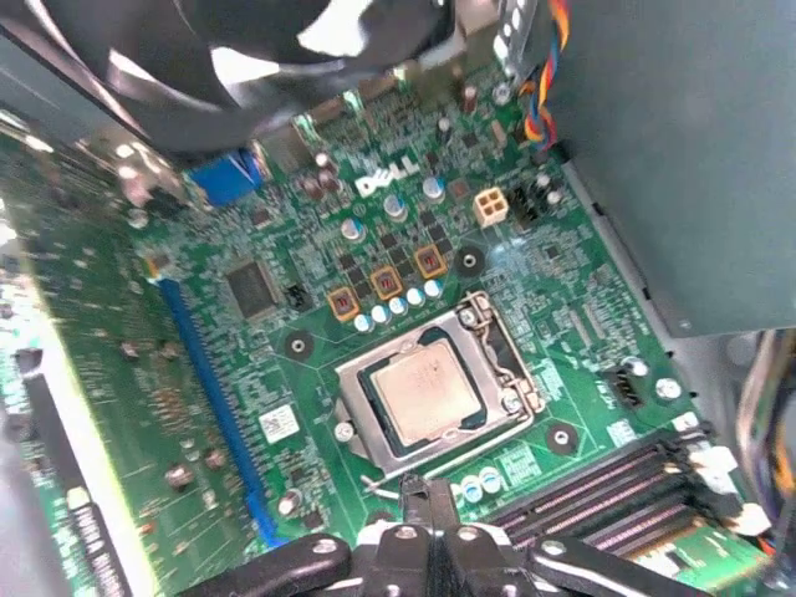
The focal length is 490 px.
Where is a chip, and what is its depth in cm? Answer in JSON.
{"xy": [250, 282], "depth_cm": 19.8}
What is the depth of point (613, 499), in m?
0.175
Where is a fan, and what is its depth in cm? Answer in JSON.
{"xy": [208, 75], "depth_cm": 13.1}
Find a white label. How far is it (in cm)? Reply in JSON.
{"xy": [277, 423], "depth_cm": 19.2}
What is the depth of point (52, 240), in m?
0.142
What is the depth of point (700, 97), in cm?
12.2
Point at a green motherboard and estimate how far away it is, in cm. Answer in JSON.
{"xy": [291, 273], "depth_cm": 20.0}
